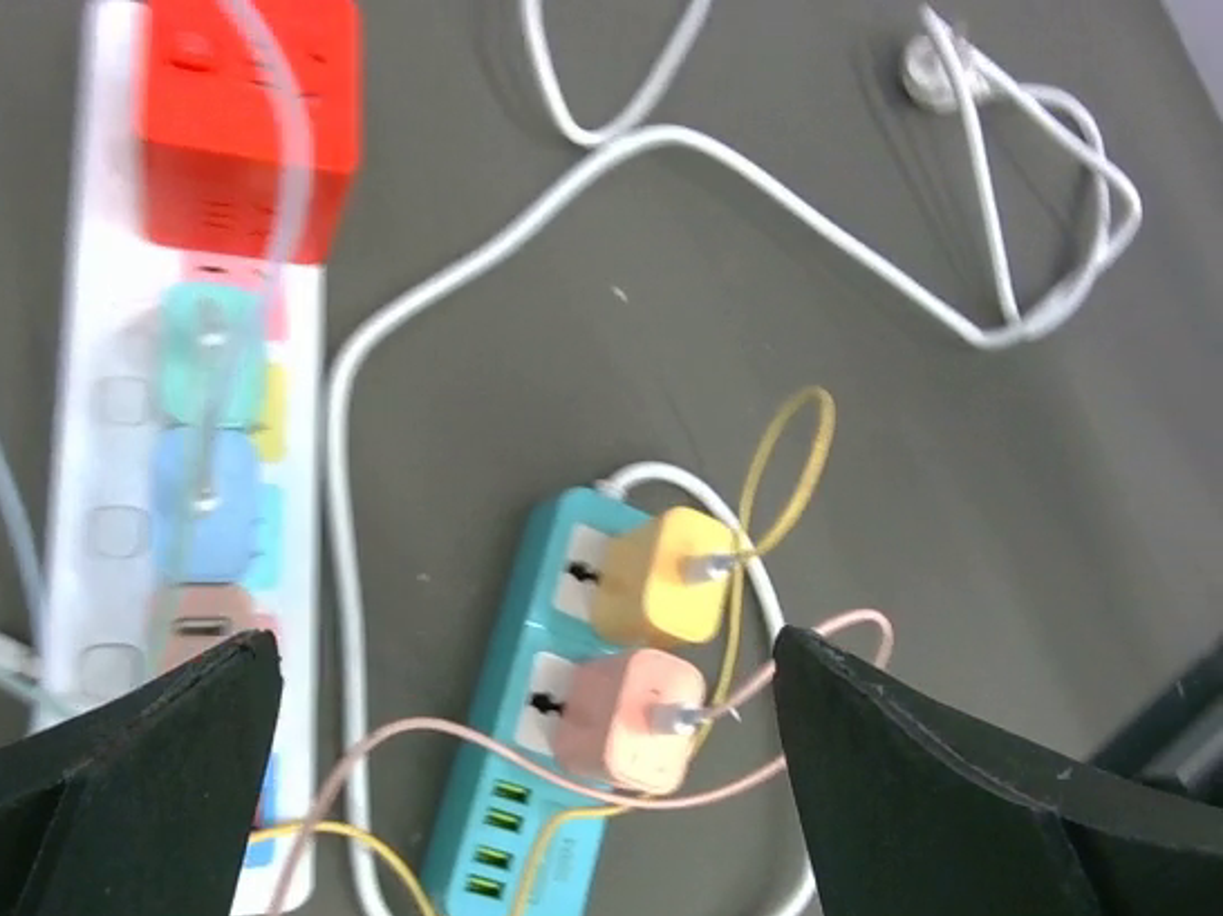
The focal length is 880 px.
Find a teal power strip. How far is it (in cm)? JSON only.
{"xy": [493, 811], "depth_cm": 29.1}
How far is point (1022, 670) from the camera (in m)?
0.432
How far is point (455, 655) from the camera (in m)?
0.326
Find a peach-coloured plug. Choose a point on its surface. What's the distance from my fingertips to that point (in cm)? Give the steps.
Where the fingertips would meet: pixel (523, 651), depth ≈ 14.9 cm
Peach-coloured plug: pixel (608, 740), depth ≈ 26.5 cm
Forward = object depth − fingertip depth = 26.5 − 14.9 = 11.6 cm
Right of the fingertips ≈ 2.6 cm
Down from the fingertips ≈ 4.2 cm
Distance = √(forward² + right² + down²) = √(11.6² + 2.6² + 4.2²) = 12.6 cm
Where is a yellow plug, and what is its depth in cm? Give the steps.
Position in the image: (652, 603)
Opposite edges: (650, 643), (677, 509)
Size in pixels = √((677 − 650)² + (643 − 509)²) = 137 px
Physical size ≈ 4.4 cm
Depth = focal length × physical size ÷ size in pixels = 880 × 4.4 ÷ 137 = 28.3 cm
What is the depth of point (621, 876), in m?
0.334
